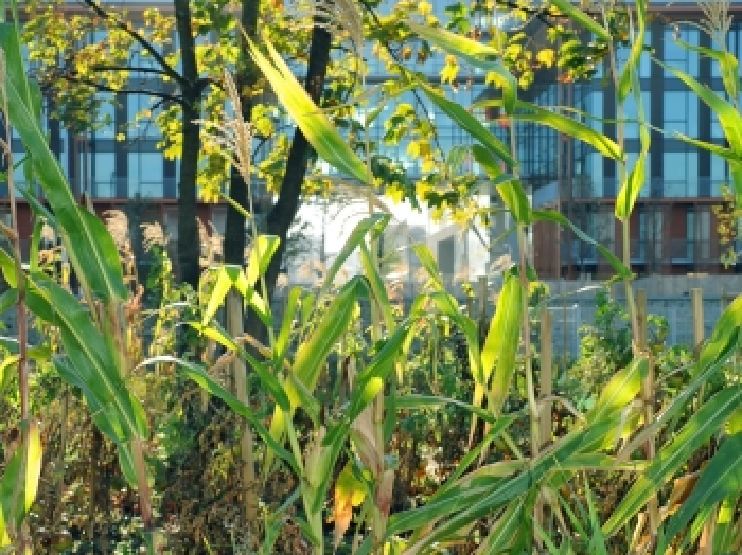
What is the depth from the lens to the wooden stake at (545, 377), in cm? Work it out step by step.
Opposite edges: (546, 307), (544, 446)
Physical size across the line of sight ≈ 38.7 cm
Size in pixels = √((546 − 544)² + (446 − 307)²) = 139 px
Focal length ≈ 1350 px
Depth = focal length × physical size / size in pixels = 1350 × 38.7 / 139 = 375.9 cm
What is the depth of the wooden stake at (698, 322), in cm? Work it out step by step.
Opposite edges: (696, 287), (699, 348)
Physical size across the line of sight ≈ 22.2 cm
Size in pixels = √((699 − 696)² + (348 − 287)²) = 61 px
Depth = focal length × physical size / size in pixels = 1350 × 22.2 / 61 = 491.3 cm
